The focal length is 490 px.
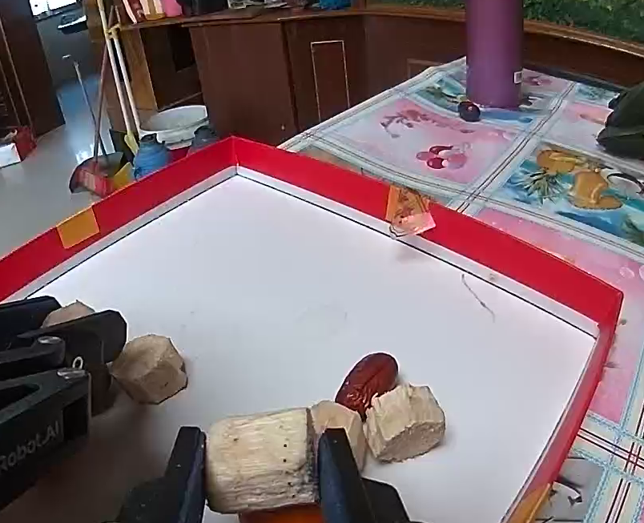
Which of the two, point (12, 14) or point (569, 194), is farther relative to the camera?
point (12, 14)

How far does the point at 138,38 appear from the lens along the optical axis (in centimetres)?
180.7

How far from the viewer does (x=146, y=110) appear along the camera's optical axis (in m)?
2.017

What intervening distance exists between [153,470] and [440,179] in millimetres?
276

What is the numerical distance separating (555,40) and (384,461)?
1.253 metres

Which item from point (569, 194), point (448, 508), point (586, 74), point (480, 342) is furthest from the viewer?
point (586, 74)

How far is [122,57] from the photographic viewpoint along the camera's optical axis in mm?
1851

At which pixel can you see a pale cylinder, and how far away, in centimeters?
(260,461), 10.7 centimeters

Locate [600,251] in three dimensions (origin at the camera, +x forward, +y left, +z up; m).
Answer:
(0.269, -0.171, 0.010)

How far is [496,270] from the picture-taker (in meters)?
0.239

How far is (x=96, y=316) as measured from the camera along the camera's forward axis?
0.156m

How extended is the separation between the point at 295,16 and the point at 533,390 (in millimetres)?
1391

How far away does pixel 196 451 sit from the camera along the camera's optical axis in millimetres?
103

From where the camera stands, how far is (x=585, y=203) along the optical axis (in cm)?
31.7

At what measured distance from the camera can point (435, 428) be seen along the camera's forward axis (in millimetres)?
155

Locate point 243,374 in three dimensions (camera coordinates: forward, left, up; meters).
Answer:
(0.198, 0.032, -0.047)

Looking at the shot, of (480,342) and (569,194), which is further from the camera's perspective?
(569,194)

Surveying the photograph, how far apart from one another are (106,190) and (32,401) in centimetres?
219.2
